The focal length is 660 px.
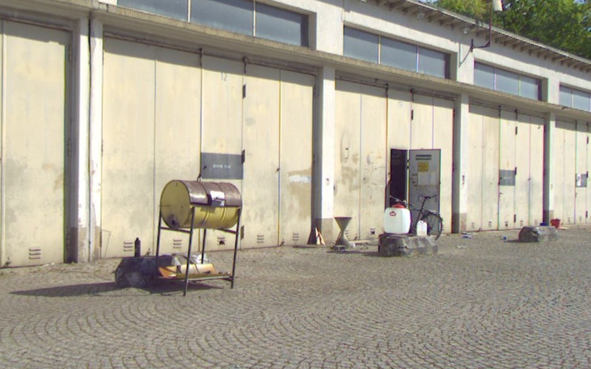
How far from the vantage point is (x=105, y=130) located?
1046cm

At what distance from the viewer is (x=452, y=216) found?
18943 millimetres

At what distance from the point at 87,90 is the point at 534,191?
1683 cm

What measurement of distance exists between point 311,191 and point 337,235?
1.31 meters

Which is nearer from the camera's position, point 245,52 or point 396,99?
point 245,52

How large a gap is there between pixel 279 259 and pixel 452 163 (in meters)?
8.95

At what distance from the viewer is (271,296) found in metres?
7.95

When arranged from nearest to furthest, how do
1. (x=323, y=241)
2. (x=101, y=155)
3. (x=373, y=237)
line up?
1. (x=101, y=155)
2. (x=323, y=241)
3. (x=373, y=237)

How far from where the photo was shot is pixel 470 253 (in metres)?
13.5

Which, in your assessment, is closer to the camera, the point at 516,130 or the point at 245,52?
the point at 245,52

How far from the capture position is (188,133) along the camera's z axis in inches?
465

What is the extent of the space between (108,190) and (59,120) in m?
1.39

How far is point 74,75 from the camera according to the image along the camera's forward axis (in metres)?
10.0

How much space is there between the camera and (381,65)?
15569 millimetres

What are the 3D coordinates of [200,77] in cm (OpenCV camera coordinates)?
(-174, -188, 1200)

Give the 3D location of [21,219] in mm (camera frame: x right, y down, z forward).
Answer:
(-4052, 507, 9355)

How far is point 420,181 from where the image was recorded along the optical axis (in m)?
17.1

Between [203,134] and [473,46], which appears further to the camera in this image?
[473,46]

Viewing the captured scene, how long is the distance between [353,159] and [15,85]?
8376 millimetres

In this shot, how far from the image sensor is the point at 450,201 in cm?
1891

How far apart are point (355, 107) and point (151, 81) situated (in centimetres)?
582

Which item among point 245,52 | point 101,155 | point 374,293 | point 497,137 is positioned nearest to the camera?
point 374,293

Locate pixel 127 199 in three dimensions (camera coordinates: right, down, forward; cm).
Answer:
(-280, 23, 1079)
